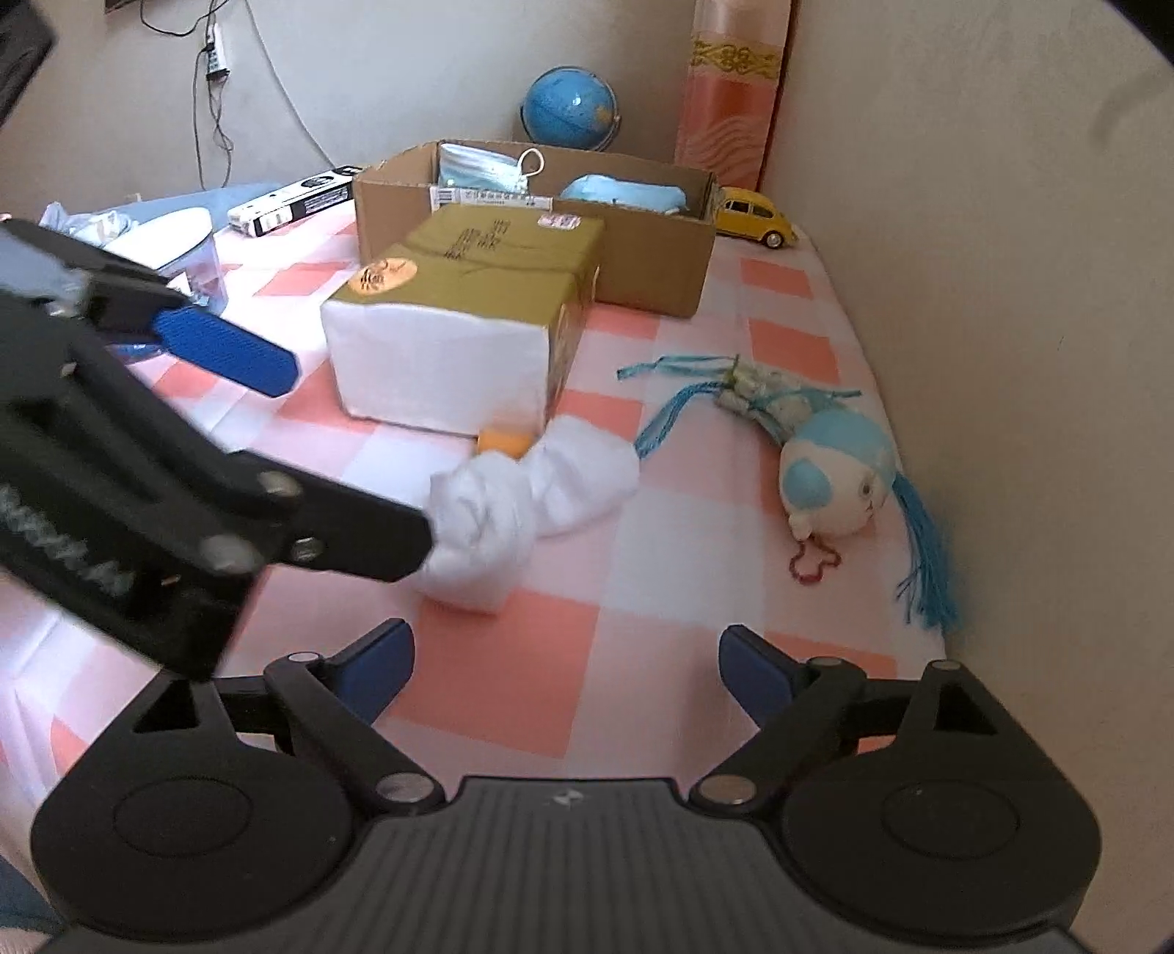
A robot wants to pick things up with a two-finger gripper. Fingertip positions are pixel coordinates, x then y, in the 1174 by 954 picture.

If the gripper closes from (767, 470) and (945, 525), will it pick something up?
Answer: No

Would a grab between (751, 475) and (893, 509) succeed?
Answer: Yes

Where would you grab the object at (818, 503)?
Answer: [[754, 449], [895, 534]]

